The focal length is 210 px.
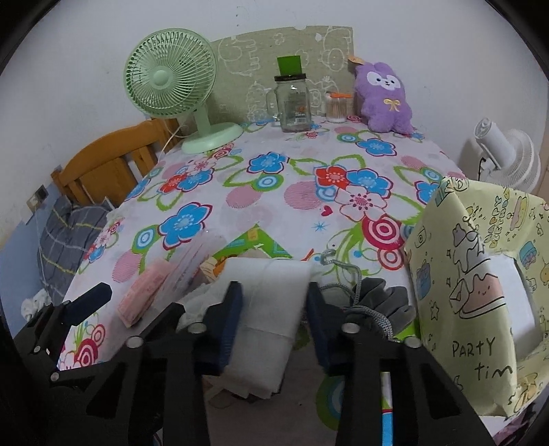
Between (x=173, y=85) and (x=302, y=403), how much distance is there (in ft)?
1.648

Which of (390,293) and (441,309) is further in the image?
(390,293)

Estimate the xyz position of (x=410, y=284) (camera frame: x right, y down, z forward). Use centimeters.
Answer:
(13.0, 4.7, 16.4)

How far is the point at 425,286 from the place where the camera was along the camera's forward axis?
0.424ft

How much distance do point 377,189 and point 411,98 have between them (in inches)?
18.44

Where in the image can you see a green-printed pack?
(254,240)

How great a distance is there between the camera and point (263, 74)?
0.457m

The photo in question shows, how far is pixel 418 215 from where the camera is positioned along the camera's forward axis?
217 millimetres

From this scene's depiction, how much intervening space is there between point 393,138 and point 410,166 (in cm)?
13.2

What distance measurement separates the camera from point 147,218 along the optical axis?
0.307m

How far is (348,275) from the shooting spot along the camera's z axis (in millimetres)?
185

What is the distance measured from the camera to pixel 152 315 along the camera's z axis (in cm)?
18.4

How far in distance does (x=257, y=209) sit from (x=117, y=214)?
11.99 inches

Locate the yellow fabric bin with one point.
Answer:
(474, 274)

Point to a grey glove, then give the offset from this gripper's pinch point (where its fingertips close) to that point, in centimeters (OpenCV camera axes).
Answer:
[381, 302], offset (7.6, 1.1, 0.2)

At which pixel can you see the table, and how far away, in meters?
(292, 172), 0.322 meters

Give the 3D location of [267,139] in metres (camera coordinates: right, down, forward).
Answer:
(-0.012, -0.214, 0.438)

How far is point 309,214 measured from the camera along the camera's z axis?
249 millimetres

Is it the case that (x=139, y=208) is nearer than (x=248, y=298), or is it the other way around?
(x=248, y=298)

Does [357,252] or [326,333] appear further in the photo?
[357,252]

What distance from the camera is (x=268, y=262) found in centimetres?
12.8

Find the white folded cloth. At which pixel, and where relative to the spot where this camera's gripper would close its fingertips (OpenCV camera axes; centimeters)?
[271, 292], offset (-0.2, -0.5, -1.6)
